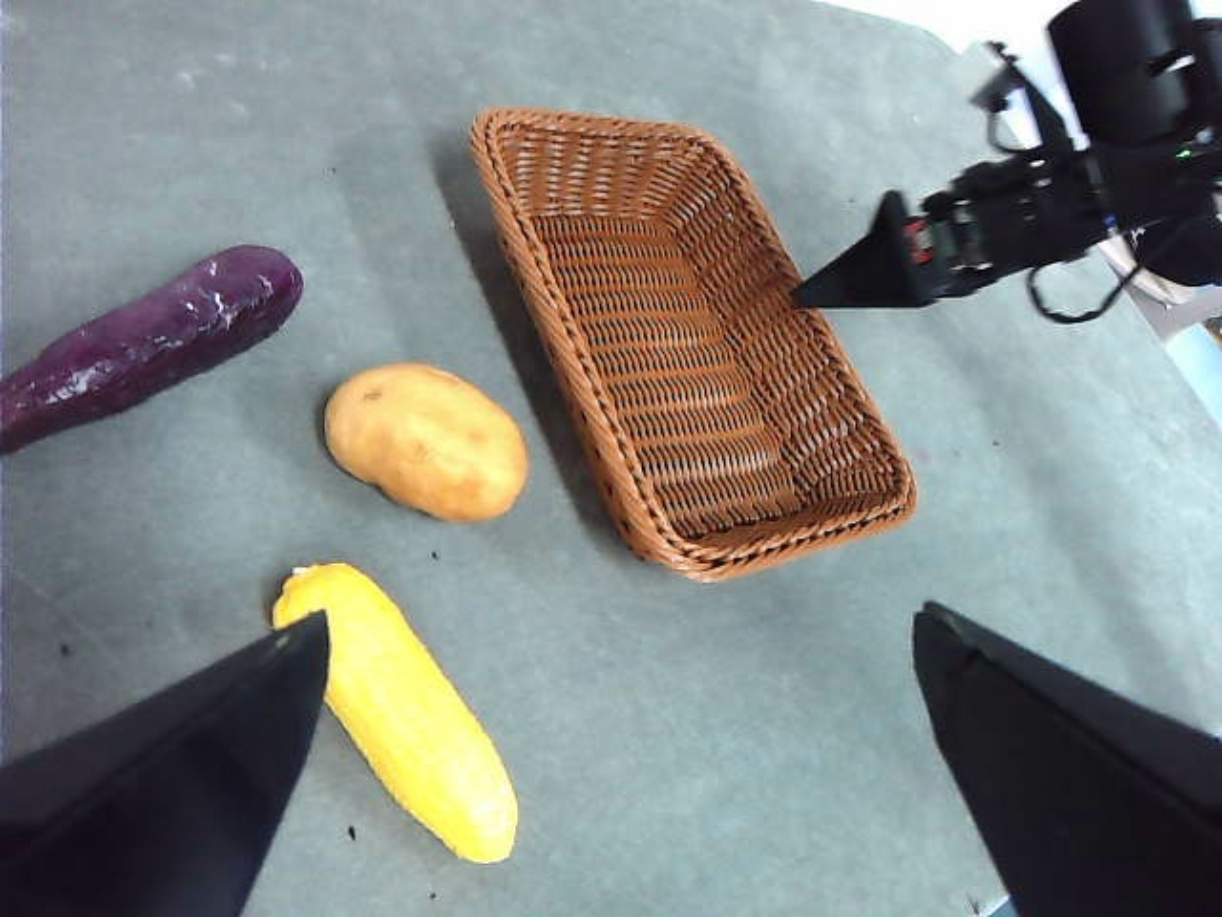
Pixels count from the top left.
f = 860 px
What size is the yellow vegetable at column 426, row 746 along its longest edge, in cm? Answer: 13.5 centimeters
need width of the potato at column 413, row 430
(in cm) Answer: 6.0 centimeters
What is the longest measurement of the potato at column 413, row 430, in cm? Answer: 9.3 centimeters
